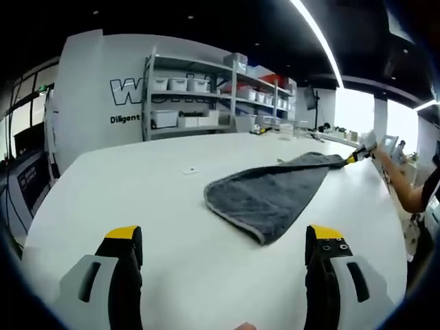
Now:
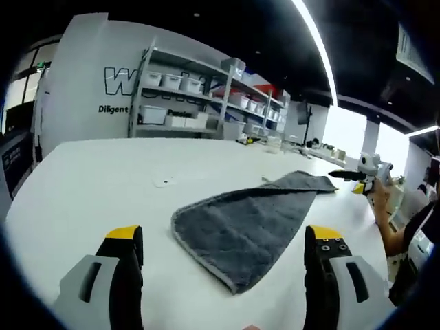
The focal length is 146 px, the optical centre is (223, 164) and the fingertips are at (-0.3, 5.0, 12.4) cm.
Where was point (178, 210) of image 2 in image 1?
[209, 185]
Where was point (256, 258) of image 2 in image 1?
[279, 215]
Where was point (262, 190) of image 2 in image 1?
[279, 168]
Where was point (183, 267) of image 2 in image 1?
[217, 228]
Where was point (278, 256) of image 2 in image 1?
[297, 214]
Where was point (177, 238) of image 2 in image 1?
[210, 207]
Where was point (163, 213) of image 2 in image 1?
[193, 192]
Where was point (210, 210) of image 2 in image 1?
[235, 184]
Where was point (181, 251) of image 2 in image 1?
[214, 216]
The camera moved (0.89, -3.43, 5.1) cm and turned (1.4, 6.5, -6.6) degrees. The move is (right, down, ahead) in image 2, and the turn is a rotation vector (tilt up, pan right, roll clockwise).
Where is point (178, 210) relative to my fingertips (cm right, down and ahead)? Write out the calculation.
In image 1: (209, 185)
Lens distortion: too large to triangulate
Depth by eye ~ 22.6 cm
Right of the camera ~ -7.4 cm
Down from the camera ~ 7.6 cm
From the fingertips = (right, down, depth) - fingertips = (-7.4, 7.6, 22.6) - (-0.3, 5.0, 12.4) = (-7.1, 2.6, 10.2) cm
Between the fingers? no
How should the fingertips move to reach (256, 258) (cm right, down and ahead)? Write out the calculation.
In image 1: (279, 215)
Lens distortion: too large to triangulate
Depth by eye ~ 17.1 cm
Right of the camera ~ 4.8 cm
Down from the camera ~ 13.3 cm
From the fingertips = (right, down, depth) - fingertips = (4.8, 13.3, 17.1) - (-0.3, 5.0, 12.4) = (5.1, 8.3, 4.7) cm
Between the fingers? no
